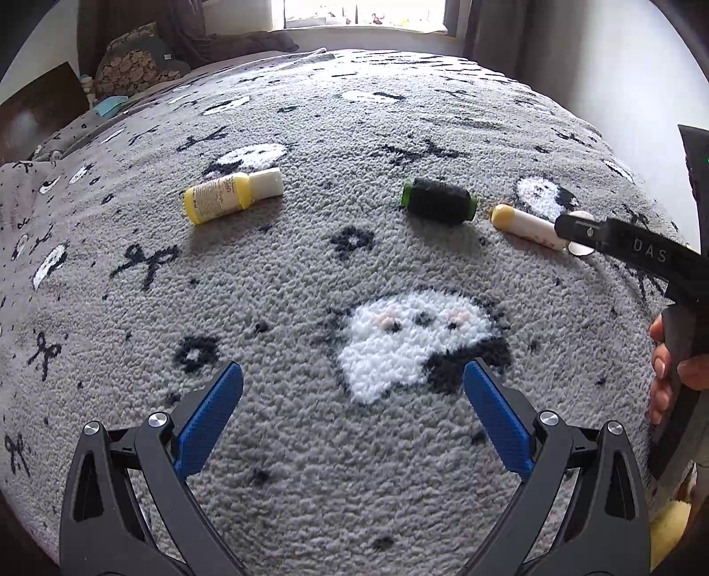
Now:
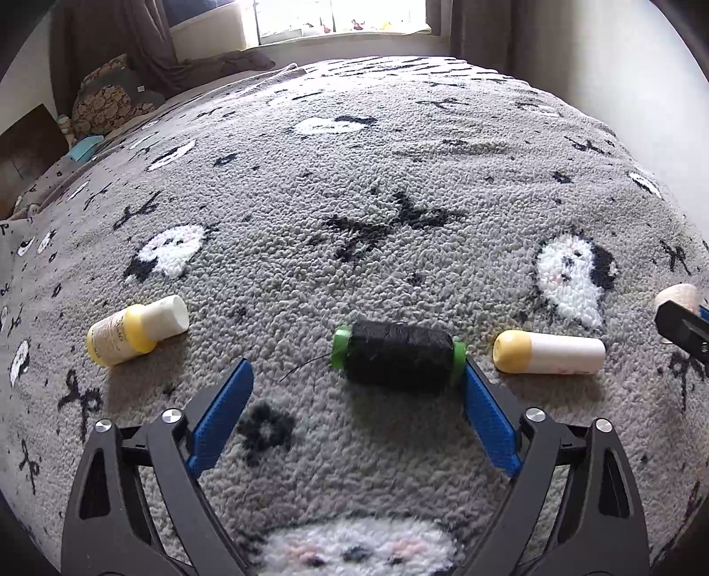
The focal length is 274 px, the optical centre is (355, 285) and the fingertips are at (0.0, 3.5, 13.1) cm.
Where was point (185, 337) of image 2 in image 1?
[280, 198]
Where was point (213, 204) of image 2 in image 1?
[287, 133]
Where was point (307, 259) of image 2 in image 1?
[371, 162]
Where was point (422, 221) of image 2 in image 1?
[443, 154]
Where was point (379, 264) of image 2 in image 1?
[418, 169]
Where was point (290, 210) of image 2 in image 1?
[353, 139]
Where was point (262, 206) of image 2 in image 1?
[331, 136]
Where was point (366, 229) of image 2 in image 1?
[407, 153]
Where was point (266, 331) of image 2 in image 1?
[349, 192]
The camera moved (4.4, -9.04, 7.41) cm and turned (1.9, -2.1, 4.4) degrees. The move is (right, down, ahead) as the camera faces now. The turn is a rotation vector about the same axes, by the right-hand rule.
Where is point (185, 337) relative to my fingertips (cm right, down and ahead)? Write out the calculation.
Same point in image 1: (280, 198)
Lens distortion: too large to triangulate
Depth by eye ~ 13.8 cm
Right of the camera ~ -10.1 cm
Down from the camera ~ 3.1 cm
Offset = (right, down, depth) - fingertips = (-10.1, 3.1, 13.8) - (0.0, 3.5, 13.1) = (-10.1, -0.4, 0.7) cm
Between the fingers? no
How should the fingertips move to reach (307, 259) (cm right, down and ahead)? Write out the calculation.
Same point in image 1: (371, 162)
Lens distortion: too large to triangulate
Depth by eye ~ 16.3 cm
Right of the camera = (x - centre x) * depth / focal length = (307 - 355) * 16.3 / 274 = -2.9 cm
Down from the camera = (y - centre y) * depth / focal length = (259 - 285) * 16.3 / 274 = -1.5 cm
Offset = (right, down, depth) - fingertips = (-2.9, -1.5, 16.3) - (0.0, 3.5, 13.1) = (-2.9, -5.0, 3.2) cm
Between the fingers? no
